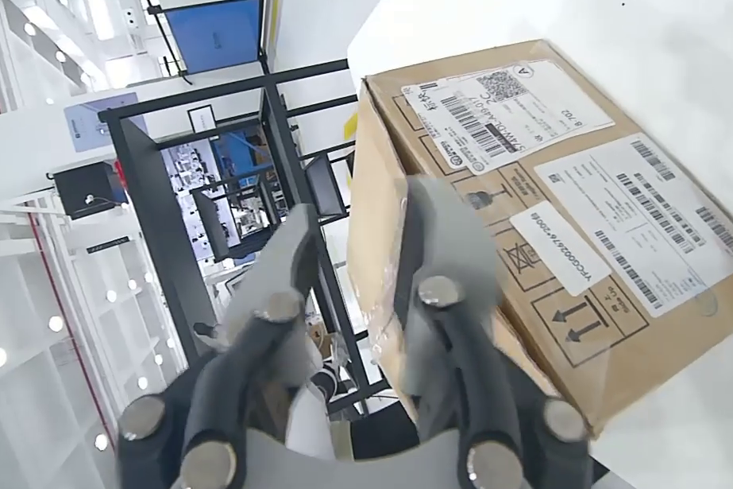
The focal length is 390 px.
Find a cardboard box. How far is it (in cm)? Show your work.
Position in the image: (626, 270)
Edges: (361, 91), (649, 391)
Apparent size = sqrt((649 - 361)**2 + (391 - 91)**2) = 416 px
True size ~ 22.7 cm
Distance from the camera = focal length * true size / apparent size = 390 * 22.7 / 416 = 21.3 cm
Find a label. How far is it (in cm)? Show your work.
Position in the image: (647, 218)
Edges: (594, 147), (709, 287)
Apparent size = sqrt((709 - 594)**2 + (287 - 147)**2) = 181 px
True size ~ 9.8 cm
Distance from the camera = focal length * true size / apparent size = 390 * 9.8 / 181 = 21.1 cm
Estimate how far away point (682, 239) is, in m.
0.213
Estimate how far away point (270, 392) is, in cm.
7.6
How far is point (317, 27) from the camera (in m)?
2.782
